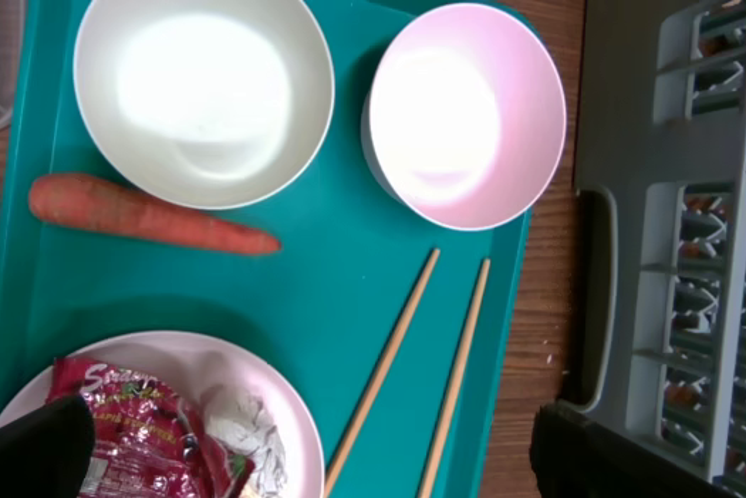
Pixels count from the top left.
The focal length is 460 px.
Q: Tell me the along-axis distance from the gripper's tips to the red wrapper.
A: 99 mm
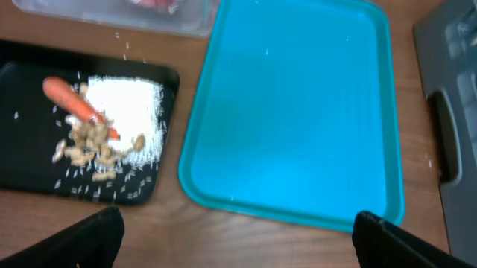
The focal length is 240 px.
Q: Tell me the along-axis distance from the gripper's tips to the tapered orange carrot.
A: 225 mm
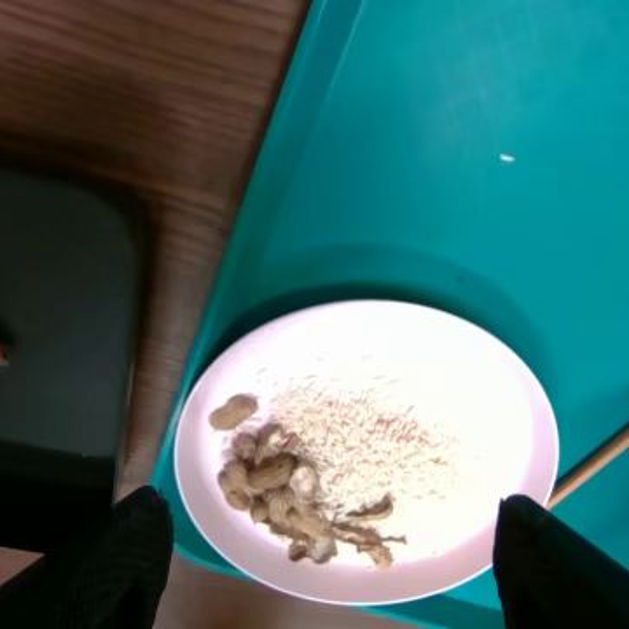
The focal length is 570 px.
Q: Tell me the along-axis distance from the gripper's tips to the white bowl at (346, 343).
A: 160 mm
